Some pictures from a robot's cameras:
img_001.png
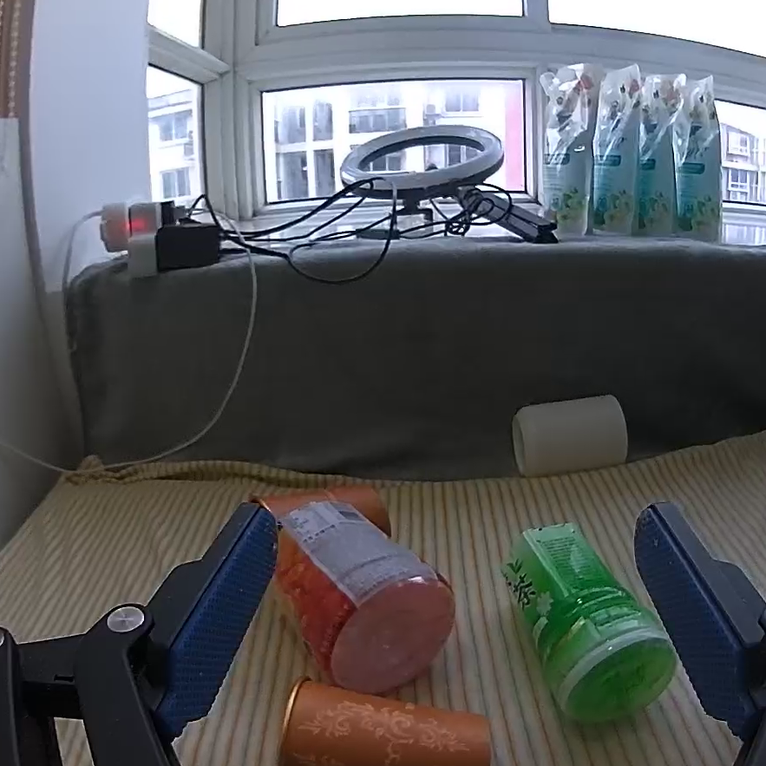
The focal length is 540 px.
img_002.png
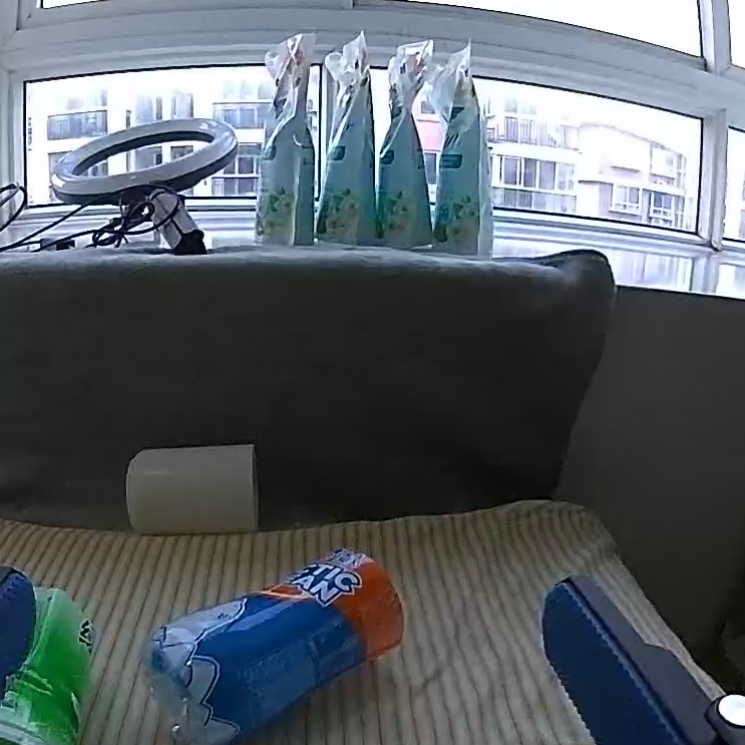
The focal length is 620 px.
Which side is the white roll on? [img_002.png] left
